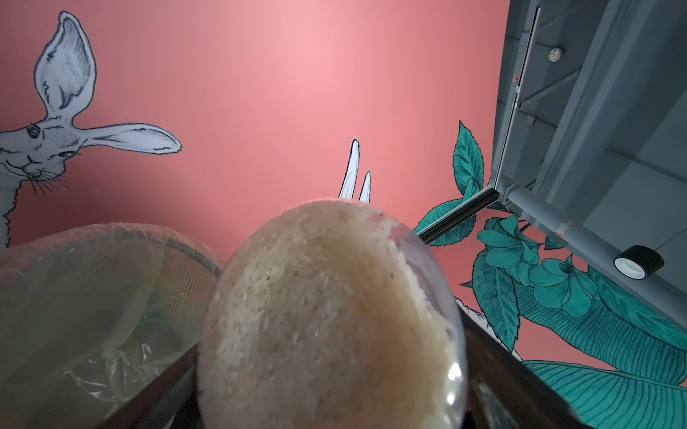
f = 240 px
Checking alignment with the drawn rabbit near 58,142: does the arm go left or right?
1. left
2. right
1
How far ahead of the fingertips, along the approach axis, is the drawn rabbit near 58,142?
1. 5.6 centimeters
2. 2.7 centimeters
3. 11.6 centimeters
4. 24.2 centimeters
4
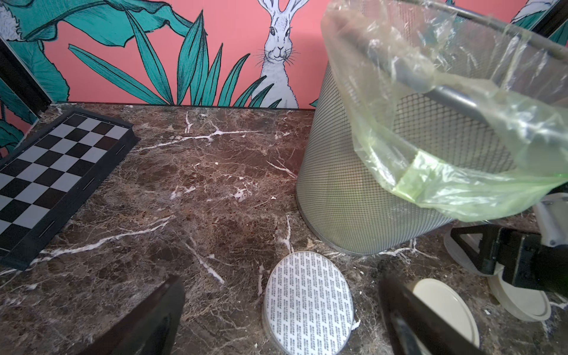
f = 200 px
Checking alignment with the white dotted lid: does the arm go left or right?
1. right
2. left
1
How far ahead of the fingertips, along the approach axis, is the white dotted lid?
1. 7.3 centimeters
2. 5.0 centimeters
2
